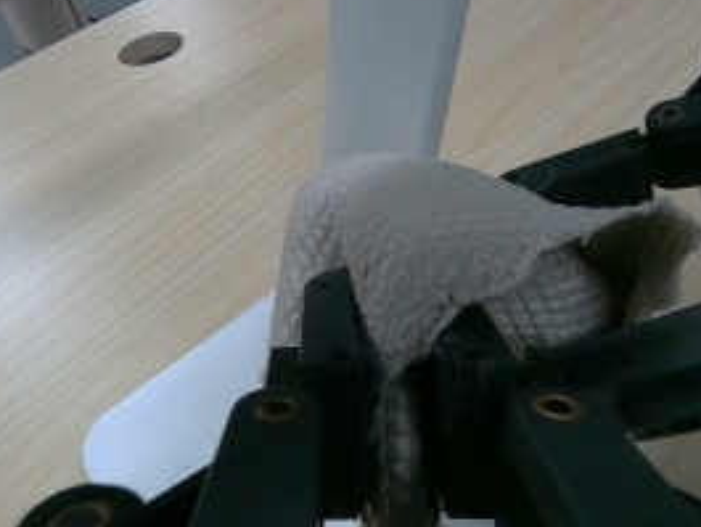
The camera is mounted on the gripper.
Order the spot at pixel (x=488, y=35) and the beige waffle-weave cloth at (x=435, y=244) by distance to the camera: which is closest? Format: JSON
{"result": "beige waffle-weave cloth at (x=435, y=244)"}
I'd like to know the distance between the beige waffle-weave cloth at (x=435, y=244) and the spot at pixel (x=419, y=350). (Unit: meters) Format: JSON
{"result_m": 0.016}
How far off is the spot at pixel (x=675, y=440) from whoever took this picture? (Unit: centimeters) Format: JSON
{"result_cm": 19.5}
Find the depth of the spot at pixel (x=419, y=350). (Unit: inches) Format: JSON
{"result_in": 3.3}
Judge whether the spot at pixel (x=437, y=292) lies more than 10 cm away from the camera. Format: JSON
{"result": false}
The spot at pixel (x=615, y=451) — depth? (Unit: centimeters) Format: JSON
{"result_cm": 6.0}
